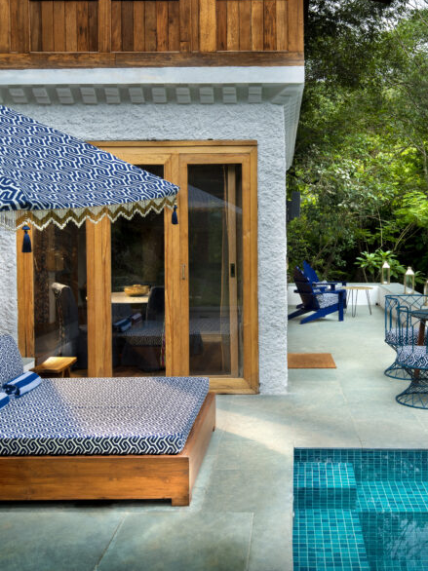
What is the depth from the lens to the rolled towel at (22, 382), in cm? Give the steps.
Edge pixels: (6, 393), (38, 375)
Physical size across the line of sight: about 27.6 cm
Apparent size = sqrt((38 - 6)^2 + (393 - 375)^2) = 37 px
Focal length: about 670 px
Depth = focal length * physical size / apparent size = 670 * 27.6 / 37 = 499.8 cm
